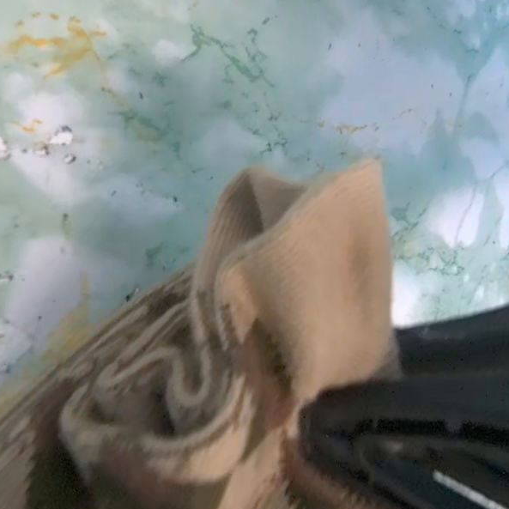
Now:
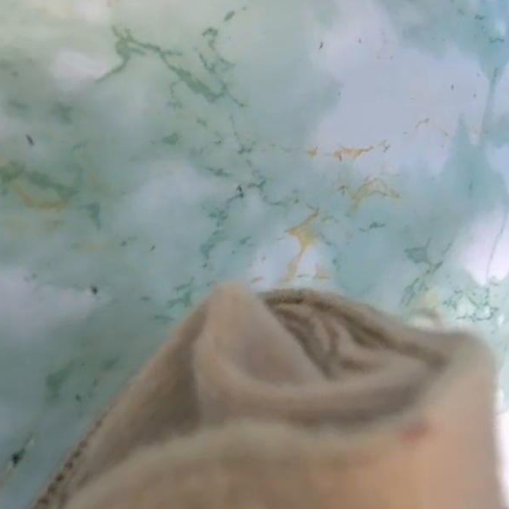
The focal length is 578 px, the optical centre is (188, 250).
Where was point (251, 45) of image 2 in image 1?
[280, 42]
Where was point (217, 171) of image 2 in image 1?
[254, 130]
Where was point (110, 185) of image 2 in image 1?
[187, 131]
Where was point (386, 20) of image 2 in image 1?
[380, 29]
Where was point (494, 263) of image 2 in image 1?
[462, 232]
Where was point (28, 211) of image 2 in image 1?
[139, 141]
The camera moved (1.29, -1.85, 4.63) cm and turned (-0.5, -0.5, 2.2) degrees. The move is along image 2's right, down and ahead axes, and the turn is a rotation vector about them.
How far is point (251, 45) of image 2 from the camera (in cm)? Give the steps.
Match in image 1: (280, 42)
Lens distortion: small, but non-square pixels can throw off triangulation
Depth: about 12.4 cm
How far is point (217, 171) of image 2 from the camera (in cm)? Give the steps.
Match in image 1: (254, 130)
Lens distortion: small, but non-square pixels can throw off triangulation
Depth: about 11.4 cm
